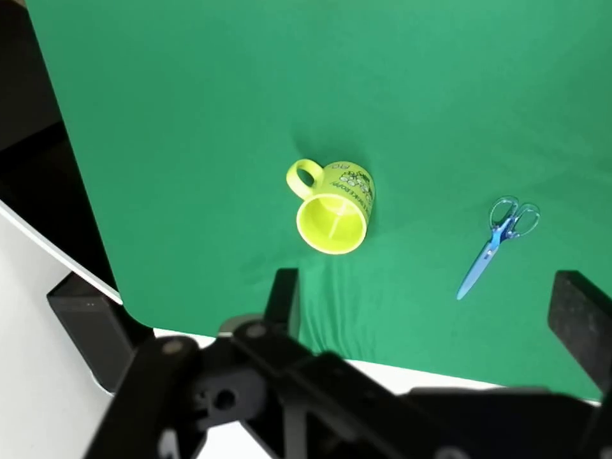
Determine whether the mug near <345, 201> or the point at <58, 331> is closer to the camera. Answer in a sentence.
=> It looks like the mug near <345, 201> is nearer.
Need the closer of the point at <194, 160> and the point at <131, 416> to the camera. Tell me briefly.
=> The point at <131, 416>, I think.
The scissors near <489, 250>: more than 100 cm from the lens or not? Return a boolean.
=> False
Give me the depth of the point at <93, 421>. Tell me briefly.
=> 165.0 cm or so.
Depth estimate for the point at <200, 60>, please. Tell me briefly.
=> 60.2 cm.
